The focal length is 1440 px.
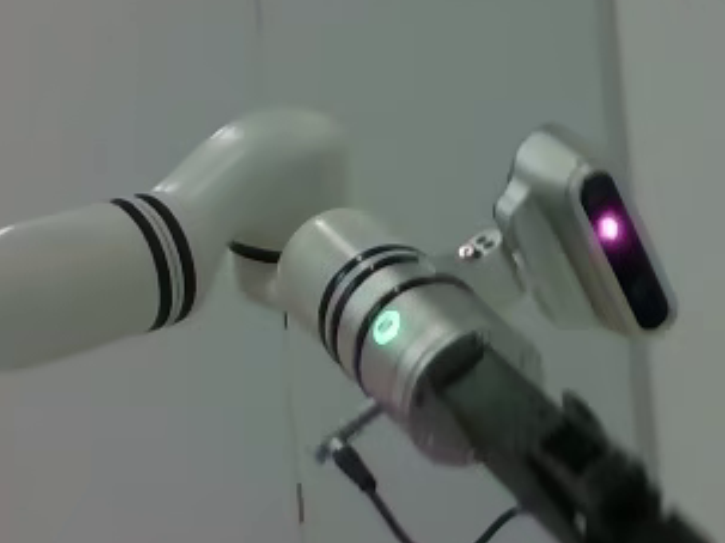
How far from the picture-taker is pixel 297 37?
1443 mm

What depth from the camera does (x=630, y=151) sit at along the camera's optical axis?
1349 mm

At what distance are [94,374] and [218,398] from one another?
0.120 meters

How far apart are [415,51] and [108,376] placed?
0.437m

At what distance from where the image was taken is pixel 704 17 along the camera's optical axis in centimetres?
114.9

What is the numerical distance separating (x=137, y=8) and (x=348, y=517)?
0.535 meters

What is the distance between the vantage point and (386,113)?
1.441m

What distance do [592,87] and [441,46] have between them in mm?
156

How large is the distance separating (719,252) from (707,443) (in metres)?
0.174

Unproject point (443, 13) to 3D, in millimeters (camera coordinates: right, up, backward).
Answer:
(81, 258, -1446)

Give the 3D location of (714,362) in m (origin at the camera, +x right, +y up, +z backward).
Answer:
(0.291, -0.075, -1.180)

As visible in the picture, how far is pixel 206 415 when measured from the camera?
1.427 m

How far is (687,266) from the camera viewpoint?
1.216m

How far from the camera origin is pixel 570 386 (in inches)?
55.64

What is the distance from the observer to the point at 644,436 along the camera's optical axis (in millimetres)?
1355

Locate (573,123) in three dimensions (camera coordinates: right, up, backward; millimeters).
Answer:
(210, 149, -1439)

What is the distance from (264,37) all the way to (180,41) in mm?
81

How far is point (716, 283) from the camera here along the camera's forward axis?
1161mm
